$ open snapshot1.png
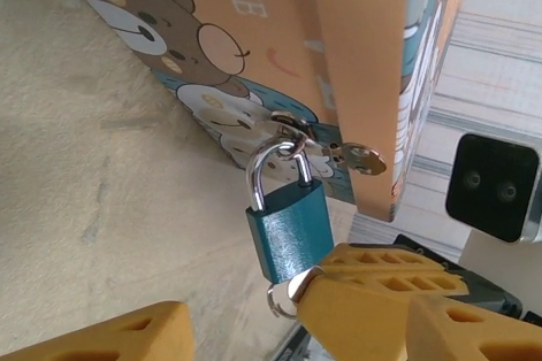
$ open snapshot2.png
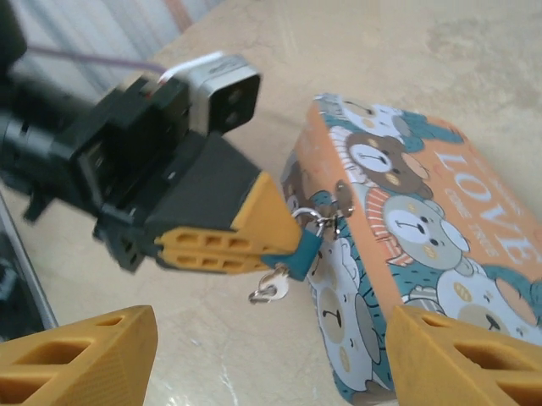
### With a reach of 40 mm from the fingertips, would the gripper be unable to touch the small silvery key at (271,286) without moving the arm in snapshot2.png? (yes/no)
yes

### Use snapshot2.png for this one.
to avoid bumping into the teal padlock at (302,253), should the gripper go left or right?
left

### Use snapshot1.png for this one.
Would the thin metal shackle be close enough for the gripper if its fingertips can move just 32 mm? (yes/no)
no

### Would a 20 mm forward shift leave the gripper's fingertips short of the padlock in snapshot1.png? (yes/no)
yes

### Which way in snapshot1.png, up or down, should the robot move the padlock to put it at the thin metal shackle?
up

